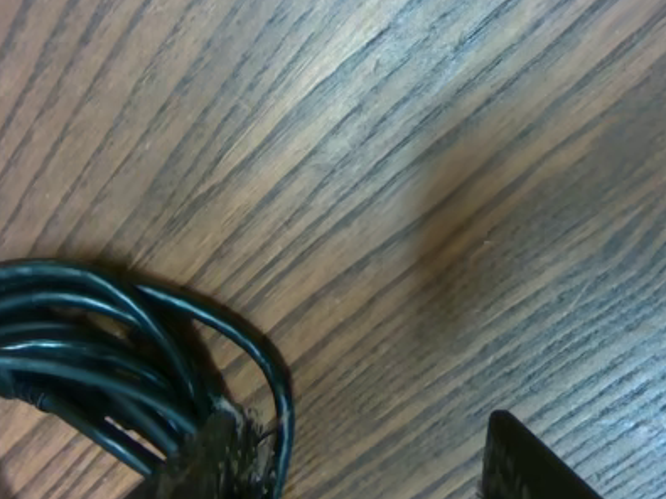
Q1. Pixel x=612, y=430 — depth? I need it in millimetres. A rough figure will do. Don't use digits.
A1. one hundred twenty-one millimetres

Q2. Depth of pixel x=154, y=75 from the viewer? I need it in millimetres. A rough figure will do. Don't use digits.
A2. one hundred twenty-eight millimetres

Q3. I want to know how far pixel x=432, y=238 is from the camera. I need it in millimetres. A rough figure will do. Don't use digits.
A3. one hundred twenty-one millimetres

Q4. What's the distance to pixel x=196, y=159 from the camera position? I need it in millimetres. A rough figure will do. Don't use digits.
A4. one hundred thirty millimetres

